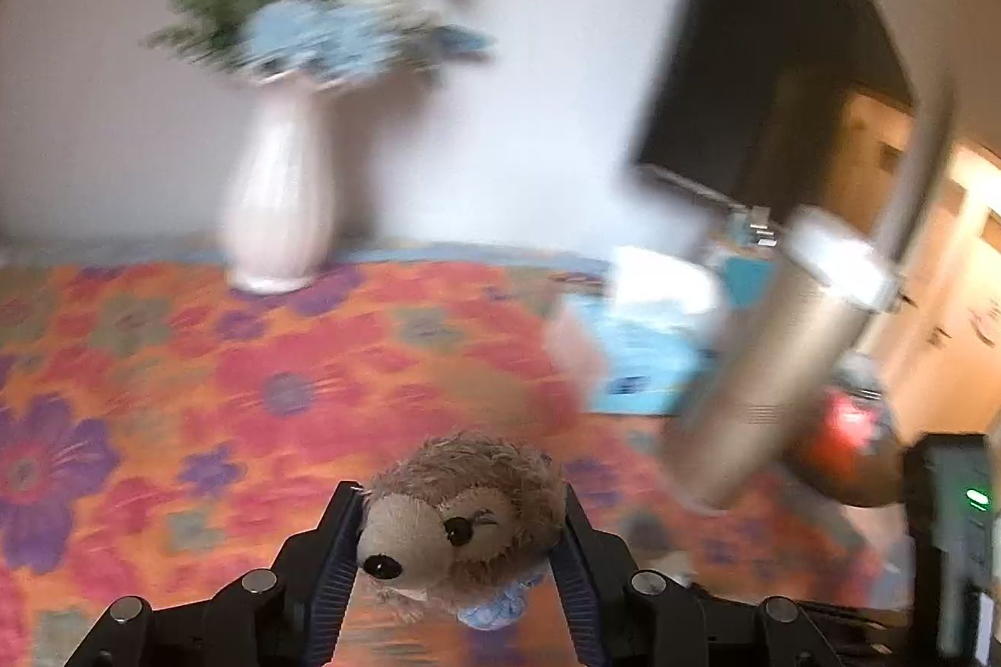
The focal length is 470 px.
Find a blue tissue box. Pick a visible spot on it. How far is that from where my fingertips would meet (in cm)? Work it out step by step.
Where the fingertips would meet: pixel (450, 495), depth ~ 13.1 cm
Blue tissue box: pixel (626, 368), depth ~ 29.4 cm
Forward = object depth - fingertip depth = 29.4 - 13.1 = 16.3 cm
Right of the fingertips ~ 11.7 cm
Down from the fingertips ~ -3.9 cm
Total distance = sqrt(forward**2 + right**2 + down**2) = sqrt(16.3**2 + 11.7**2 + (-3.9)**2) = 20.4 cm
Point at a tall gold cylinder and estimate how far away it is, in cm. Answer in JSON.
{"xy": [819, 300], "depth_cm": 18.4}
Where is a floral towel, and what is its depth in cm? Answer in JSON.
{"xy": [67, 440], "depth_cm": 18.3}
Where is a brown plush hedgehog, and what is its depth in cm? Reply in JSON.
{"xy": [462, 522], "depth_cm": 9.4}
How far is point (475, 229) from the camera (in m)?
0.529
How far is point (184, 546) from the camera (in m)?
0.169
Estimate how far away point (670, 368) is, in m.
0.303
